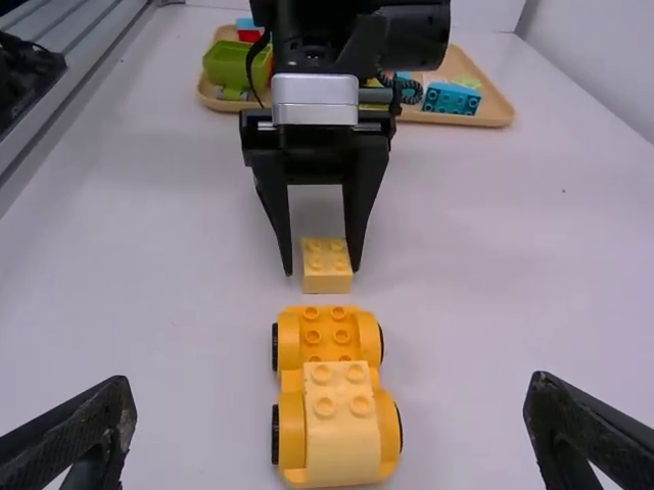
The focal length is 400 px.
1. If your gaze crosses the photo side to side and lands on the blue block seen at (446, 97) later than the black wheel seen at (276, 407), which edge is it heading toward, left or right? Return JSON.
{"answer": "right"}
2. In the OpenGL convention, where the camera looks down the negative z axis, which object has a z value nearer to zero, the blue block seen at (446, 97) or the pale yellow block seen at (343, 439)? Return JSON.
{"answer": "the pale yellow block"}
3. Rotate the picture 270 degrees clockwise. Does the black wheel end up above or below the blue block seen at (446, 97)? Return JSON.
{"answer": "below"}
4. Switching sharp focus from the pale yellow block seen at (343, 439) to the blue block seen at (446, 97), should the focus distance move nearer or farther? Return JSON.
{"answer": "farther"}
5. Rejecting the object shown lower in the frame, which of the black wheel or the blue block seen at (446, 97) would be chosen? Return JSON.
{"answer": "the blue block"}
